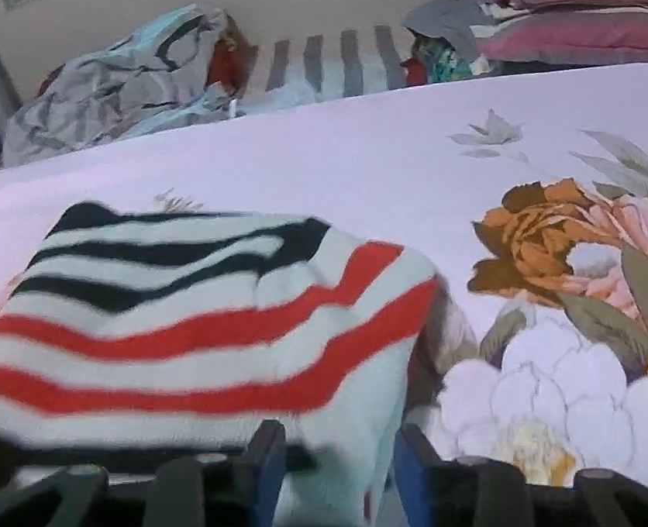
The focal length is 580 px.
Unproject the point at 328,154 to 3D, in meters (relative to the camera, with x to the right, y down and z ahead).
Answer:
(0.003, -0.081, 0.425)

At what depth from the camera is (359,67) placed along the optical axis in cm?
142.7

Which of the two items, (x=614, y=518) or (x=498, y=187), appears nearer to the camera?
(x=614, y=518)

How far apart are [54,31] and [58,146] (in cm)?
79.7

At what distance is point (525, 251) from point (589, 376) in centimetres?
9.1

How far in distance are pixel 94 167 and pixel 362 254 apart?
1.066 feet

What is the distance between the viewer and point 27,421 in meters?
0.212

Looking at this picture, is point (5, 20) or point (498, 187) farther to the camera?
point (5, 20)

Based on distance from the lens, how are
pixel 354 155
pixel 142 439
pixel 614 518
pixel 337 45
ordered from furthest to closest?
pixel 337 45 > pixel 354 155 > pixel 142 439 > pixel 614 518

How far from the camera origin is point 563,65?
0.796m

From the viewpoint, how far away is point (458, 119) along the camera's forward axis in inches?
16.99

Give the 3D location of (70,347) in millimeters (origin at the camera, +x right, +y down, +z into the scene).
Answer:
(-117, 37, 247)

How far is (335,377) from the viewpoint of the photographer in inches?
8.27

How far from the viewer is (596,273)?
0.277 m

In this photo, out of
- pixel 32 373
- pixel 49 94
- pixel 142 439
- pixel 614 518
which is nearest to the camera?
pixel 614 518

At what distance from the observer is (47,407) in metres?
0.219

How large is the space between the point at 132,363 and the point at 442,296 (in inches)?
6.06

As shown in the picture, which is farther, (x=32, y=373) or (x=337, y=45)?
(x=337, y=45)

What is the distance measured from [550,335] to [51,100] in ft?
4.380

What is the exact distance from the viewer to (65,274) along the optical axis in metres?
0.294

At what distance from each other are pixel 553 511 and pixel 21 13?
2.155 meters

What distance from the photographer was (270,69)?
1.528 meters

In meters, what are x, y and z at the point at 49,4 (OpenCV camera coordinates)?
(-0.938, -0.897, 1.678)
